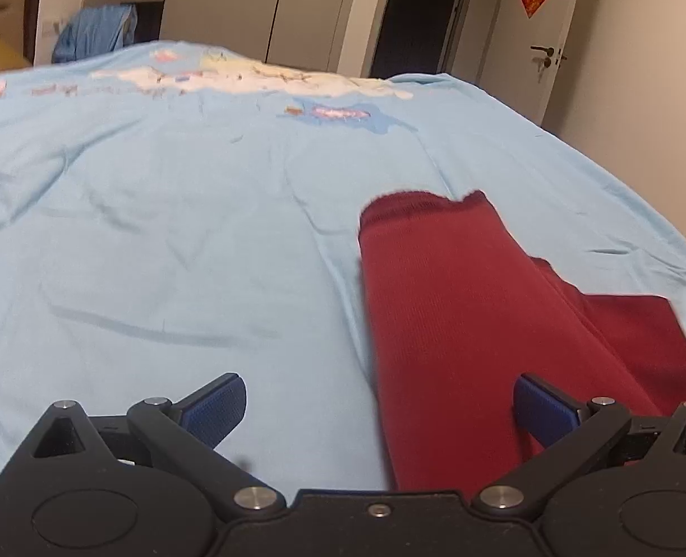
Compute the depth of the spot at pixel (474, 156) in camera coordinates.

Roughly 62 cm.

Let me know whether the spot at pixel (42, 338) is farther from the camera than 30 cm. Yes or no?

No.

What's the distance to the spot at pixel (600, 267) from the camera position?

Roughly 37 cm.

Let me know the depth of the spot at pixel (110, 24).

Roughly 188 cm.

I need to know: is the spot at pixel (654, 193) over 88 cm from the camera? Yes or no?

Yes.

